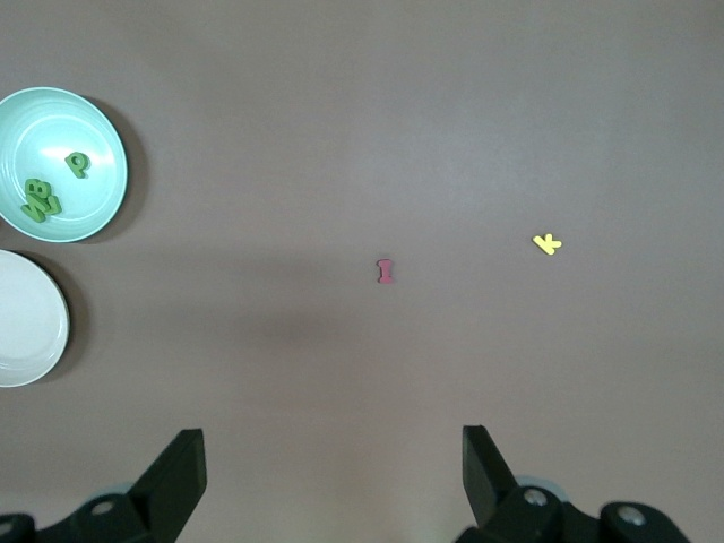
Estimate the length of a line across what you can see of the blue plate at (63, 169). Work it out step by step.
Physical span ~ 19.5 cm
Opposite edges: (63, 91), (63, 241)
Span in pixels = 241 - 91 = 150 px
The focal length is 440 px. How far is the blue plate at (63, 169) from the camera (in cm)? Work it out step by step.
Depth = focal length * physical span / span in pixels = 440 * 19.5 / 150 = 57.2 cm
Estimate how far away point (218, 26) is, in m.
0.559
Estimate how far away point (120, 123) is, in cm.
58.2
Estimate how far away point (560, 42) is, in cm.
54.8
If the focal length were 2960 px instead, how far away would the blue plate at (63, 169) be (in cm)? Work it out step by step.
Depth = focal length * physical span / span in pixels = 2960 * 19.5 / 150 = 384.8 cm
